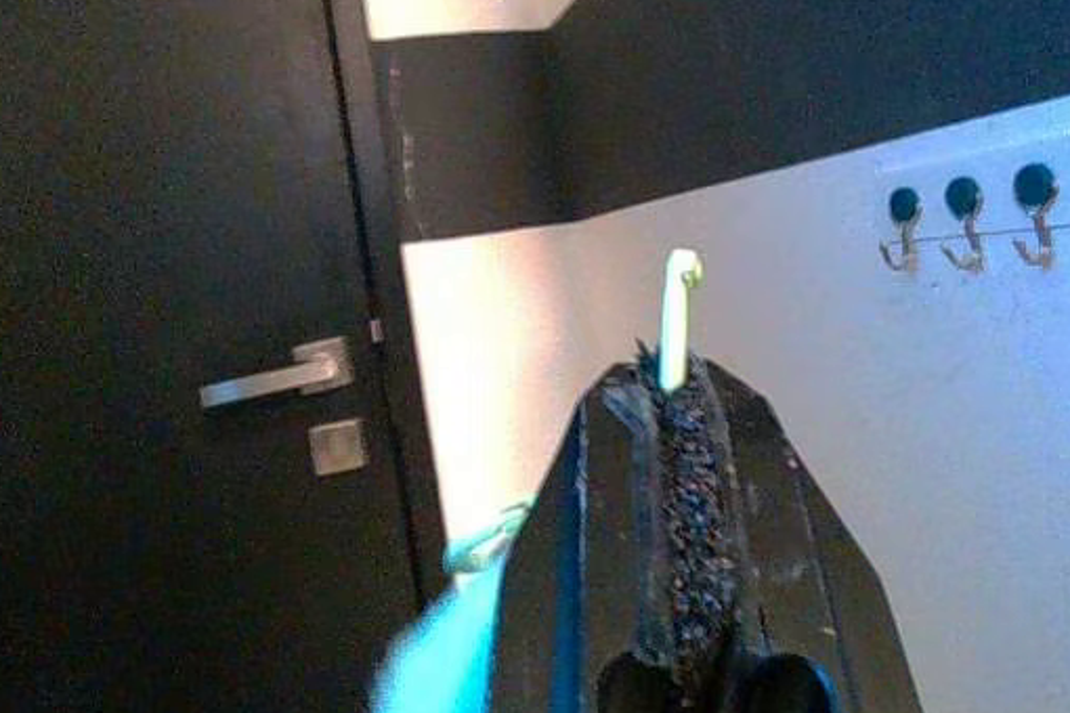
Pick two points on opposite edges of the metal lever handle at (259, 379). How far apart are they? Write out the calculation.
True size ≈ 16.2 cm
Edge pixels: (200, 392), (348, 360)
Size in the image = √((348 - 200)² + (392 - 360)²) = 151 px
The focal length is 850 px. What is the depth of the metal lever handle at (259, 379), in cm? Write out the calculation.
Depth = focal length · true size / size in the image = 850 · 16.2 / 151 = 91.2 cm
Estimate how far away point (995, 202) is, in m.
0.40
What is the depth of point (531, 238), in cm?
103.1
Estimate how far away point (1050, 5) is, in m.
0.36
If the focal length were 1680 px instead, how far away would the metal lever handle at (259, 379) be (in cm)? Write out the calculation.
Depth = focal length · true size / size in the image = 1680 · 16.2 / 151 = 180.2 cm
